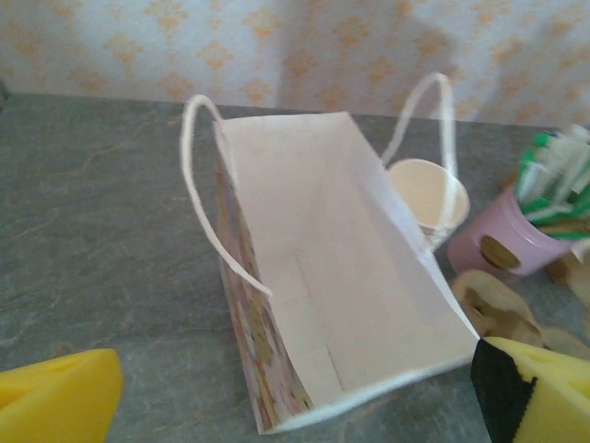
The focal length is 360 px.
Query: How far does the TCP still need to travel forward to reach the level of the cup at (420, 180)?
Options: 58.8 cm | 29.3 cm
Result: 29.3 cm
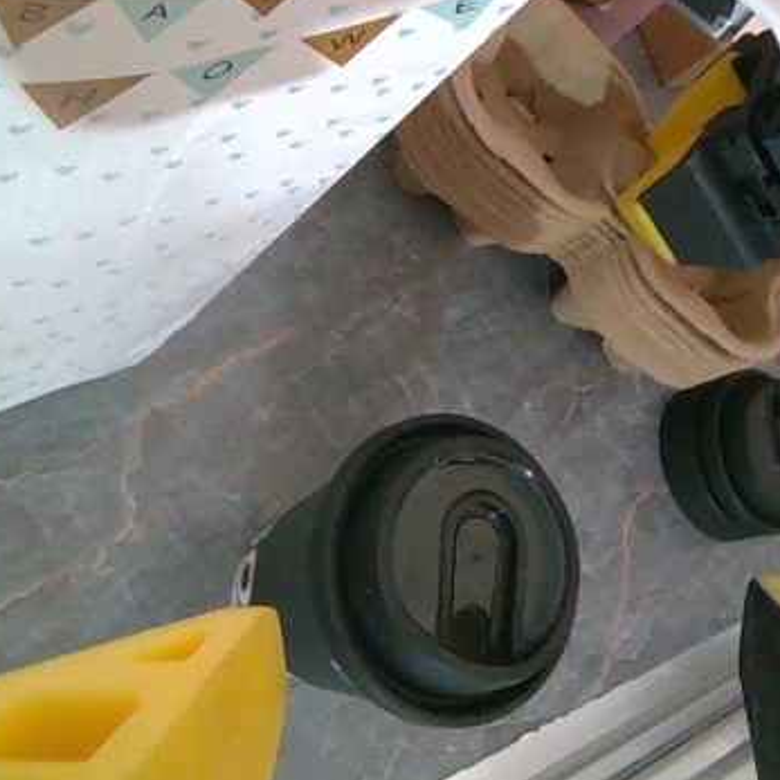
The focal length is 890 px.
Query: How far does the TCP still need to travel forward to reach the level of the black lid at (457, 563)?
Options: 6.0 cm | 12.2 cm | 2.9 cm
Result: 12.2 cm
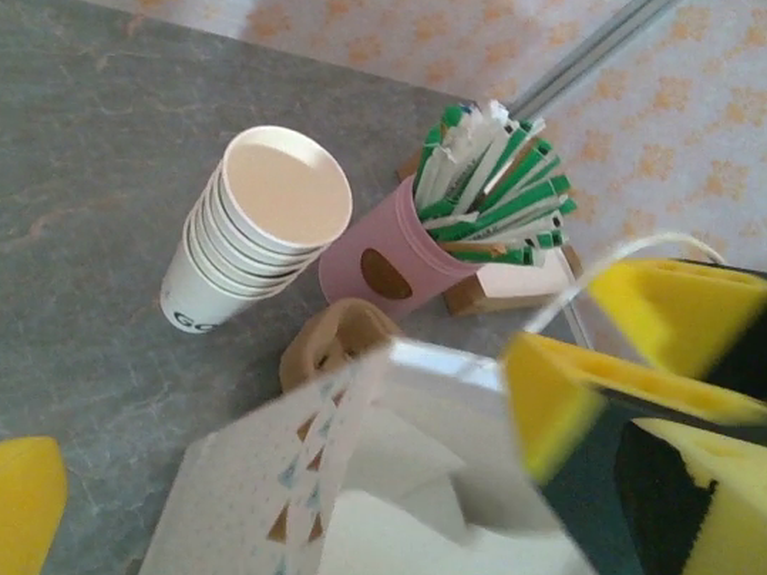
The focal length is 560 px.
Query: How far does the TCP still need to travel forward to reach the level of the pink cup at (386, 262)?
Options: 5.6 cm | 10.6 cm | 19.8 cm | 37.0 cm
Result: 37.0 cm
